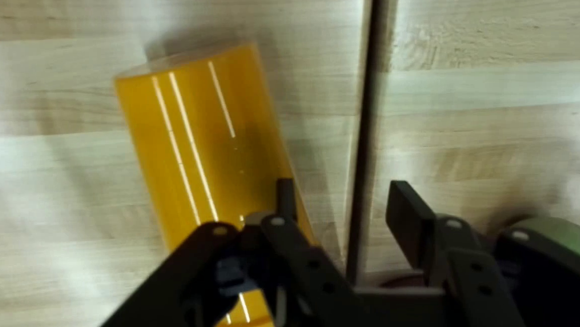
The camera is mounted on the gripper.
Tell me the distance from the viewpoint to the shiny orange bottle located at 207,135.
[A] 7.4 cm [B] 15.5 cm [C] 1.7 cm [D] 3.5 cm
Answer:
B
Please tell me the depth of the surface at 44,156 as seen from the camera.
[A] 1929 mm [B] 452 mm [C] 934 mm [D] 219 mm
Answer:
D
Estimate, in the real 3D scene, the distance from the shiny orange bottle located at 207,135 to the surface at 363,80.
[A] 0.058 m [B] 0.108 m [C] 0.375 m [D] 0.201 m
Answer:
B
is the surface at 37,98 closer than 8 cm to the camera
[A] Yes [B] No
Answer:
B
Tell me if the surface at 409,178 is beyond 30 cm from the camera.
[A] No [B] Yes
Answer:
A
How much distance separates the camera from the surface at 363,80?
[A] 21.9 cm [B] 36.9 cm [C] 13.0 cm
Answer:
A
